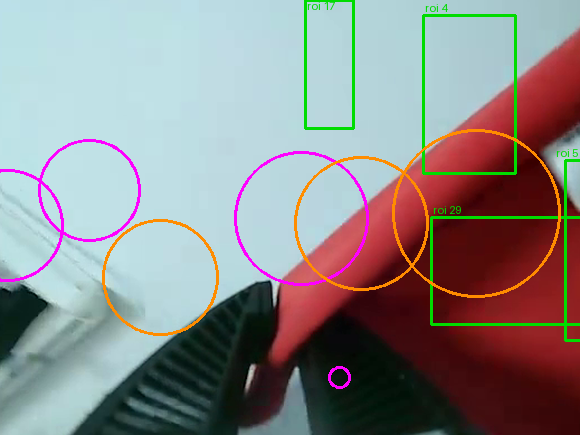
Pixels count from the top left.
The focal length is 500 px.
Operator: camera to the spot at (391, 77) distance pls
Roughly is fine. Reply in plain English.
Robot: It's roughly 46 centimeters from the lens.
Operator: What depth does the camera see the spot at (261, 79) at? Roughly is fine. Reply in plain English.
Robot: Approximately 46 centimeters.
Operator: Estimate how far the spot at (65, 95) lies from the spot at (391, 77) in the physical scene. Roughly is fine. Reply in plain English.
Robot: About 30 centimeters.
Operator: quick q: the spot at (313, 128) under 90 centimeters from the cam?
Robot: Yes
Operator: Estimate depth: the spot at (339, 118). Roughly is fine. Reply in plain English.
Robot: It's roughly 48 centimeters from the lens.
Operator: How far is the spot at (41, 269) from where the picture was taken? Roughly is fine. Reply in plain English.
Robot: Roughly 52 centimeters from the viewpoint.
